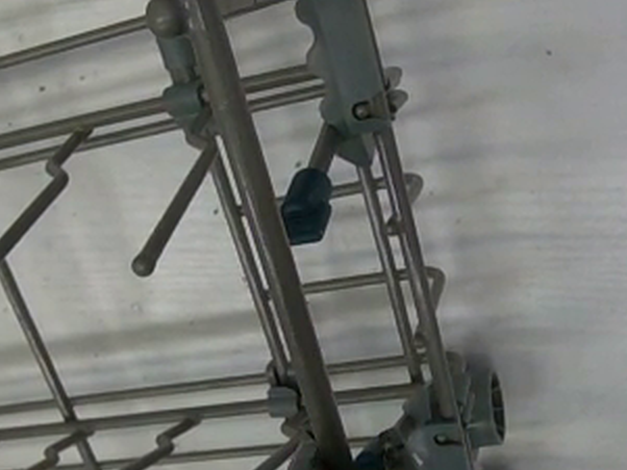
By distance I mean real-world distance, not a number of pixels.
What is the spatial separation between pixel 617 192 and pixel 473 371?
3.03 inches

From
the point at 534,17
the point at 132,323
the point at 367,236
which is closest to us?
the point at 534,17

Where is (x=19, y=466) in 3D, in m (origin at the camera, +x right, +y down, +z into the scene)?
(-0.127, 0.101, 0.355)

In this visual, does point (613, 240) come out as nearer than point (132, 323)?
Yes

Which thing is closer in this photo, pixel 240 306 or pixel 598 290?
pixel 598 290

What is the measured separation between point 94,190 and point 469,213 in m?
0.131

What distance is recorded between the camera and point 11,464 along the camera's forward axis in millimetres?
355

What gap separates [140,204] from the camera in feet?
0.965

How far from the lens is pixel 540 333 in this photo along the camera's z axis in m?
0.273

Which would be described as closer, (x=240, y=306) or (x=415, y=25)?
(x=415, y=25)

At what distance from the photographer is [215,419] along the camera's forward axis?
320 mm

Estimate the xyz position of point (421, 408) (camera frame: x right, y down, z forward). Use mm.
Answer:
(36, 57, 263)

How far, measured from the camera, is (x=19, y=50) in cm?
28.1

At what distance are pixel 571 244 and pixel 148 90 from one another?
146 millimetres

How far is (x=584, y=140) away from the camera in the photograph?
24.7cm

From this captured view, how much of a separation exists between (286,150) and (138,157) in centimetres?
5.3

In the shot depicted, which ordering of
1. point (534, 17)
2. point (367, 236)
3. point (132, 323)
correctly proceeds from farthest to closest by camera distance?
1. point (132, 323)
2. point (367, 236)
3. point (534, 17)

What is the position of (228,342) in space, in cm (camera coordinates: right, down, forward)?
(-3.2, 4.0, 30.6)

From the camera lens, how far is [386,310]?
0.283 meters

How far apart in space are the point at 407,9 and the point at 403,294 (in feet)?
0.293

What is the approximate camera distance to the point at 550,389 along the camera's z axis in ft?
0.915

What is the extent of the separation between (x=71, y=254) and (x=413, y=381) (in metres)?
0.134

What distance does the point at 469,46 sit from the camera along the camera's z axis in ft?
0.810
